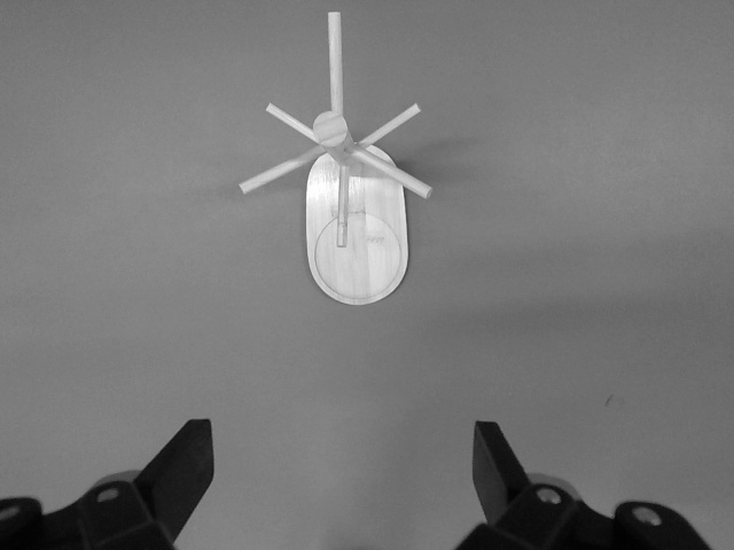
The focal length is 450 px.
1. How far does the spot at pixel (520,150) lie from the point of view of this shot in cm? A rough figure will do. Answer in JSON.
{"answer_cm": 60}
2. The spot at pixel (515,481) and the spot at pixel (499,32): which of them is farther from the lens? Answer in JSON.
{"answer": "spot at pixel (499,32)"}
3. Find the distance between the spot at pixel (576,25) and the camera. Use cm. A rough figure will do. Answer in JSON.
{"answer_cm": 57}
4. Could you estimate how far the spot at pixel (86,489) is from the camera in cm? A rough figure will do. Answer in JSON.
{"answer_cm": 69}
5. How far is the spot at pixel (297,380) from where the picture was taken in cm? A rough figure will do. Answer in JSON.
{"answer_cm": 65}
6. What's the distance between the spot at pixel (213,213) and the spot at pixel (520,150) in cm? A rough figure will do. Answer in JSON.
{"answer_cm": 43}
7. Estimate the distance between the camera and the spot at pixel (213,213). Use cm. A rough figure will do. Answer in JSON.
{"answer_cm": 62}
